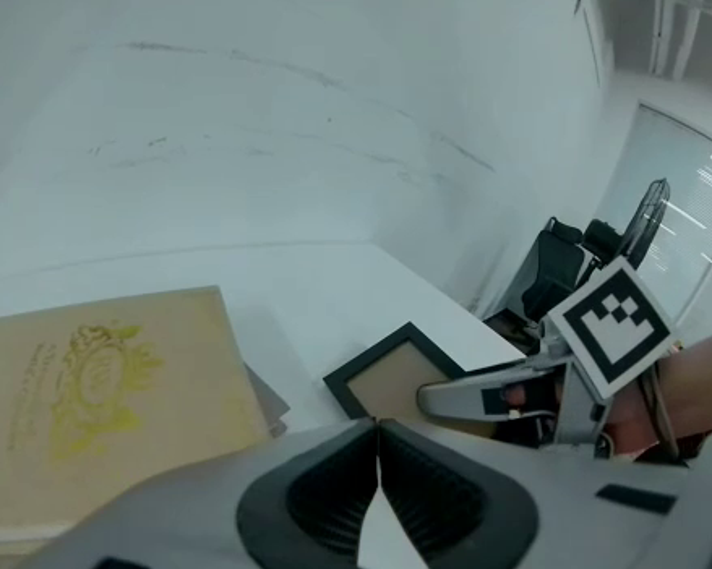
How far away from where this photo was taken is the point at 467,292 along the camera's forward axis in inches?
51.69

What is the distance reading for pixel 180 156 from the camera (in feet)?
1.00

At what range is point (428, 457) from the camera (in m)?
0.07

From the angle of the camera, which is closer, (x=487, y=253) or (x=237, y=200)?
(x=237, y=200)

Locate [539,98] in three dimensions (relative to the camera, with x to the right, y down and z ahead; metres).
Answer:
(0.723, -0.772, 0.700)

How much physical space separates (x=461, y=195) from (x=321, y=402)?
78.0 centimetres

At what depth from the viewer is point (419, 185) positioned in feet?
2.05

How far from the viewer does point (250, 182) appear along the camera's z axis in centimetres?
39.2

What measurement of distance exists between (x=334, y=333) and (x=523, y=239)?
65.32 inches

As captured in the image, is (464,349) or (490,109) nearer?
(464,349)

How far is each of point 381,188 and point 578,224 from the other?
89.84 inches

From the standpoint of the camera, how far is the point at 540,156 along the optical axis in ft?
3.17

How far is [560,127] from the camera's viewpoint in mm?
934

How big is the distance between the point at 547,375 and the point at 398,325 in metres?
0.25

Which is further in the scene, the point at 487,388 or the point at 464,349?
the point at 464,349

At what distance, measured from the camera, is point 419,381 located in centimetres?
21.6

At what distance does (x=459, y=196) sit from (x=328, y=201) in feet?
1.63

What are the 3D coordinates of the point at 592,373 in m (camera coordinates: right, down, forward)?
(0.131, 0.049, 0.096)

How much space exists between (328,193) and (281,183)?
104 millimetres

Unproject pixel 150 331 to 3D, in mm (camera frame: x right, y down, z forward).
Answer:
(-144, 31, 143)

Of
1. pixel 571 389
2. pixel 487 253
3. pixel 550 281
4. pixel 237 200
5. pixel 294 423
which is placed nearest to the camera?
pixel 571 389

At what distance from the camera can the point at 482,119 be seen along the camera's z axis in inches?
23.93

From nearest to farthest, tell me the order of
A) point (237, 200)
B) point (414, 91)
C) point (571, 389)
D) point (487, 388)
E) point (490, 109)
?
point (571, 389) → point (487, 388) → point (237, 200) → point (414, 91) → point (490, 109)
